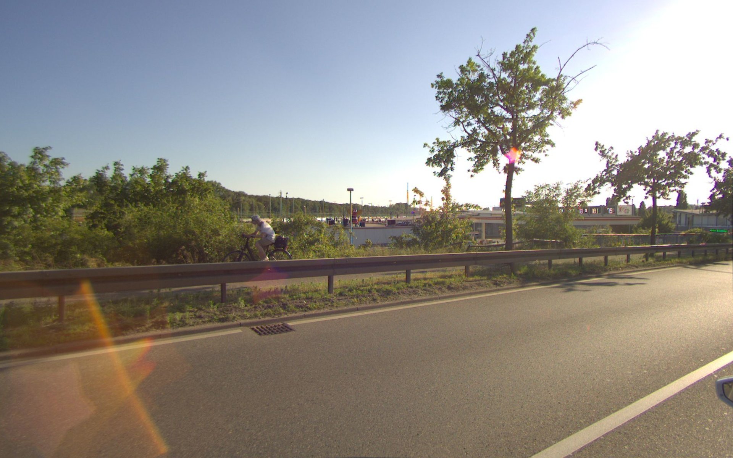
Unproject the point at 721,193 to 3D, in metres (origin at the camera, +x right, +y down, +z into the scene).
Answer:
(24.16, -2.51, 25.78)

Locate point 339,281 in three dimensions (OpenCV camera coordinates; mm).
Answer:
(-683, 1095, 8637)

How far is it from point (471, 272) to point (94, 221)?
1104cm

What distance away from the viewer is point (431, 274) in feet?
30.6

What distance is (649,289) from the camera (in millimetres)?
9244

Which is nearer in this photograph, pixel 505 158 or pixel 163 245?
pixel 163 245

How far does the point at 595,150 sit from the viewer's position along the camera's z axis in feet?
61.2

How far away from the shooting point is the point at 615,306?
7.20m

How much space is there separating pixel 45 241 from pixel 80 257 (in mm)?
1164

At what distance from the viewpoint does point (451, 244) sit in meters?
15.5

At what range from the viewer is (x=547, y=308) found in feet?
22.6

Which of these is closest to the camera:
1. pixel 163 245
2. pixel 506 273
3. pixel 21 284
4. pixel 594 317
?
pixel 21 284

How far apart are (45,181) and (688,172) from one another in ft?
85.8

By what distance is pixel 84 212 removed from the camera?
11.0 m

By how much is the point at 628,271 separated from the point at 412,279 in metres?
8.55

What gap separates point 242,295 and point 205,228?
4.00 metres

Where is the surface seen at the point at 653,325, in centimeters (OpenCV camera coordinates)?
(443, 140, 587)

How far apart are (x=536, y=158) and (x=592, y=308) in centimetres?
563

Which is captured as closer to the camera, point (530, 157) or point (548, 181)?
point (530, 157)

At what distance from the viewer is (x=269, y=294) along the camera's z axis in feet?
21.5

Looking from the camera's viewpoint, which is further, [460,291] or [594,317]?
[460,291]

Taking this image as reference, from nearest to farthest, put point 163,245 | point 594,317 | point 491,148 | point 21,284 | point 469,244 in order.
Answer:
point 21,284 < point 594,317 < point 163,245 < point 491,148 < point 469,244

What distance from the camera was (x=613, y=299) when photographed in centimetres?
779
